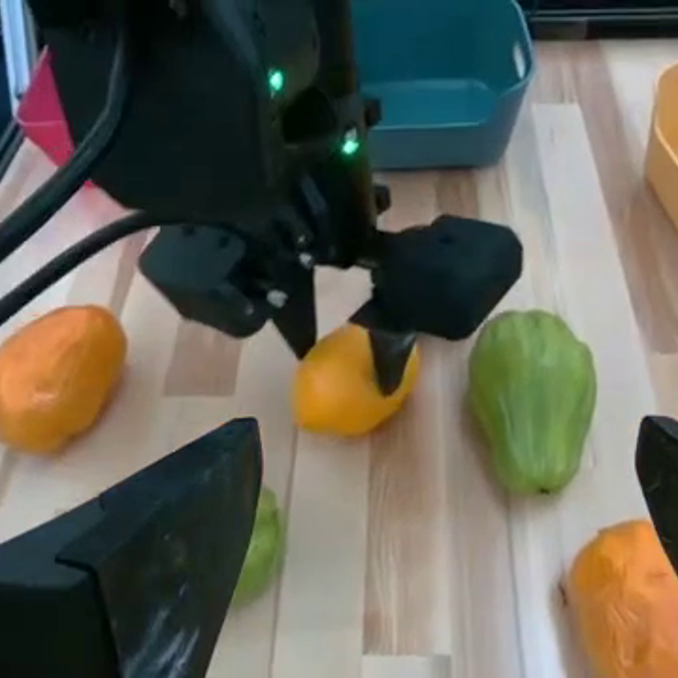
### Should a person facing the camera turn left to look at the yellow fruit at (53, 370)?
No

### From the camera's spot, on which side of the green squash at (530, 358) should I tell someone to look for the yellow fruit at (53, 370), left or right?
Left

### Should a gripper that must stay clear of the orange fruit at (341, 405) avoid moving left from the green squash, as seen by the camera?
Yes

